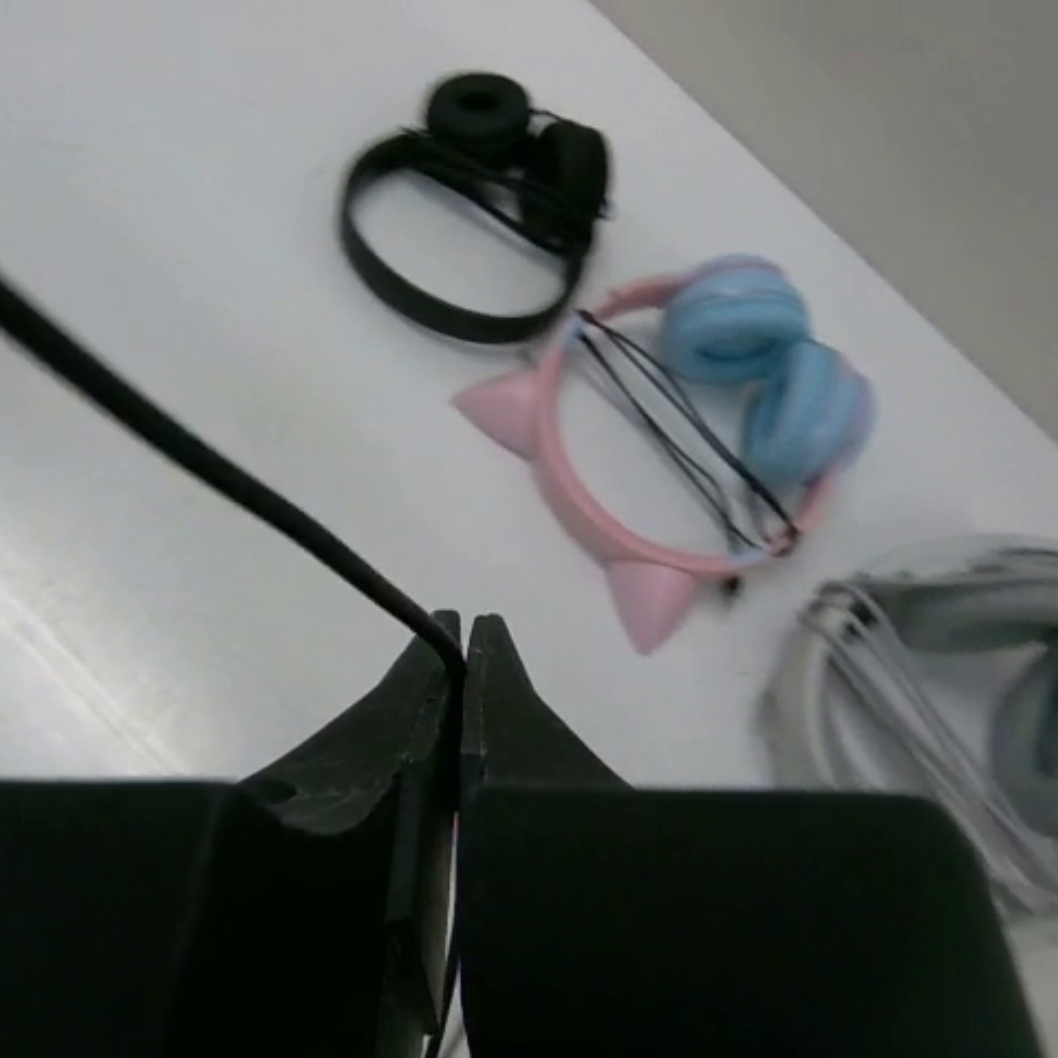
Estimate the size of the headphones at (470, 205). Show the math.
True size ≈ 14.3 cm
Edges: (373, 147), (583, 273)
Size in the image = √((583 - 373)² + (273 - 147)²) = 245 px
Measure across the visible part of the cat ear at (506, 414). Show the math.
True size ≈ 3.7 cm
Edges: (466, 414), (534, 414)
Size in the image = 534 - 466 = 68 px
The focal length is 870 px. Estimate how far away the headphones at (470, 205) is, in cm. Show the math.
Depth = focal length · true size / size in the image = 870 · 14.3 / 245 = 50.8 cm
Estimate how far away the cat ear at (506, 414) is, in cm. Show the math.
Depth = focal length · true size / size in the image = 870 · 3.7 / 68 = 47.3 cm
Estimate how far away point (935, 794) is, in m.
0.444
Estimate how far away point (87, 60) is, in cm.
48.5
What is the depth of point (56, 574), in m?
0.367
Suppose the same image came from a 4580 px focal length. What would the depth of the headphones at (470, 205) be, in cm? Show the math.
Depth = focal length · true size / size in the image = 4580 · 14.3 / 245 = 267.3 cm
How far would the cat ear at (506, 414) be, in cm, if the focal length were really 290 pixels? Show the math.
Depth = focal length · true size / size in the image = 290 · 3.7 / 68 = 15.8 cm
